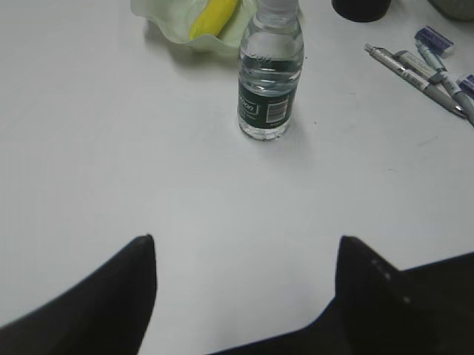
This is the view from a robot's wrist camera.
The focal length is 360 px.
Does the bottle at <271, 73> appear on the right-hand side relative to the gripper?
yes
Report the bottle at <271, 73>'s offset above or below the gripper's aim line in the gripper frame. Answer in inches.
up by 1.4 inches
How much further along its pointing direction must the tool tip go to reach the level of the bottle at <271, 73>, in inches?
about 8.6 inches
